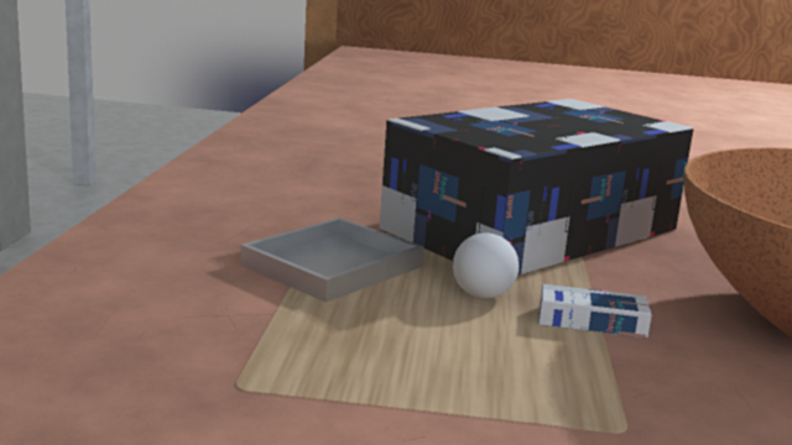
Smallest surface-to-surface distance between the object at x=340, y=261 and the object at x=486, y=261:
4cm
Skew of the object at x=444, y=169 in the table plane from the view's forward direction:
48 deg
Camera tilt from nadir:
72 deg
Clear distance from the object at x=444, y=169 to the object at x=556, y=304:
5cm
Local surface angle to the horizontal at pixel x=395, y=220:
90 deg
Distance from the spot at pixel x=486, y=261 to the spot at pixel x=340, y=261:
11cm
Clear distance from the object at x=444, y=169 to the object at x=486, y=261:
1cm
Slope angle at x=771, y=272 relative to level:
62 deg
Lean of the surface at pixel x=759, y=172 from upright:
18 deg
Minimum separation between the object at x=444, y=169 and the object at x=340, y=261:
3cm
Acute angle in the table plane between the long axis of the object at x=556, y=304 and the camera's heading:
83 deg
